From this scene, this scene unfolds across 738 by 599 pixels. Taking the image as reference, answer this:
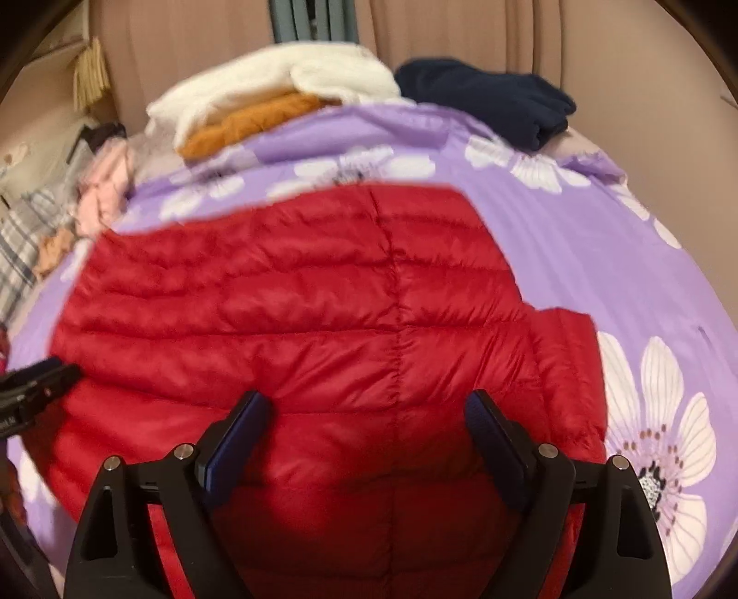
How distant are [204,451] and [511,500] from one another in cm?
9.0

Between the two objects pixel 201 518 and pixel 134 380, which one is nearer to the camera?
pixel 201 518

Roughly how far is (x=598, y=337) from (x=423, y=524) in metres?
0.187

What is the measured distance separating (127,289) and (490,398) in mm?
209

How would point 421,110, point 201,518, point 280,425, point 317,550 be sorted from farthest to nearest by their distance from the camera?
point 421,110 > point 280,425 > point 317,550 > point 201,518

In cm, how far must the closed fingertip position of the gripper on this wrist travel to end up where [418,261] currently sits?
6.6

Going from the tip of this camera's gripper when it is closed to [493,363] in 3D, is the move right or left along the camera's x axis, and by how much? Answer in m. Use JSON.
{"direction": "right", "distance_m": 0.051}

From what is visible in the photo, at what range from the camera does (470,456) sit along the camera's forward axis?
92 mm

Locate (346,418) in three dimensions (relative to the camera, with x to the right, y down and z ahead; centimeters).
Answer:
(-0.8, 3.8, 10.1)

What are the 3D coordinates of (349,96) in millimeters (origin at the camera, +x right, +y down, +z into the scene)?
(-32, -372, 378)

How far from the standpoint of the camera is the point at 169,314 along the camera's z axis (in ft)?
0.397

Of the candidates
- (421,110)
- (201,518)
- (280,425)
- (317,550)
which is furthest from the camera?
(421,110)

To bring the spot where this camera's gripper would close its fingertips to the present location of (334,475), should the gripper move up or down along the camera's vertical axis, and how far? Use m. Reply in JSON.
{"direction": "down", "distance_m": 0.020}

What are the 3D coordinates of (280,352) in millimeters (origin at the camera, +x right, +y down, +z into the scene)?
(-35, 15, 110)

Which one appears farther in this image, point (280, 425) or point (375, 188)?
point (375, 188)

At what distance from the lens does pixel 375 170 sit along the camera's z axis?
373 millimetres

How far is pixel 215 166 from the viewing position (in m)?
0.434

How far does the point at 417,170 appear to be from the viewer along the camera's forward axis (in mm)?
358

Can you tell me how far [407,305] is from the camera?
11.9 cm

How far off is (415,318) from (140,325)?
0.143 m

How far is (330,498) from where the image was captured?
85mm

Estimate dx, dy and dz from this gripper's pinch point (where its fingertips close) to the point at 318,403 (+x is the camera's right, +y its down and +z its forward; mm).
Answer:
(-20, -3, -25)

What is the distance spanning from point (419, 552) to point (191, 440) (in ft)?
0.316

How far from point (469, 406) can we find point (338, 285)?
72 mm

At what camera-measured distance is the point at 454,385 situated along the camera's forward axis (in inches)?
4.14

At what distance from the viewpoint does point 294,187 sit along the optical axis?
14.53 inches

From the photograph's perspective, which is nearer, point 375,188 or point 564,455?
point 564,455
